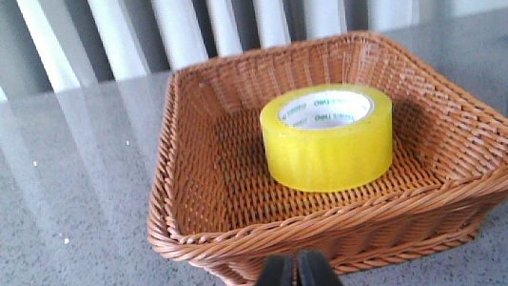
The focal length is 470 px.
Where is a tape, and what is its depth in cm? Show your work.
Pixel: (326, 132)
Edges: (263, 137), (391, 137)
Size in pixels = 391 - 263 = 128 px
Real size: about 10.2 cm
Depth = focal length * real size / size in pixels = 470 * 10.2 / 128 = 37.5 cm
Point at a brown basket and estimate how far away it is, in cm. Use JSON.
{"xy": [221, 214], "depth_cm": 35.3}
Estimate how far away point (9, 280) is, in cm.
34.3
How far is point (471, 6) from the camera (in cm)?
77.3
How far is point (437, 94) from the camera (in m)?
0.39
